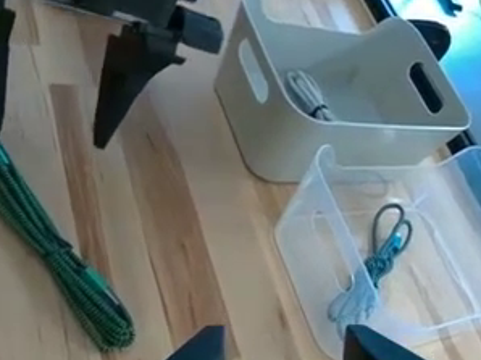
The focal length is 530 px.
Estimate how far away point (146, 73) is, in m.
0.327
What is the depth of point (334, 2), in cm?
63.0
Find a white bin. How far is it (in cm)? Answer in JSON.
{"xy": [478, 265], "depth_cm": 48.8}
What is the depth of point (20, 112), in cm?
36.6
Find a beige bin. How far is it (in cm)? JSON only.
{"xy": [373, 70], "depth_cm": 52.7}
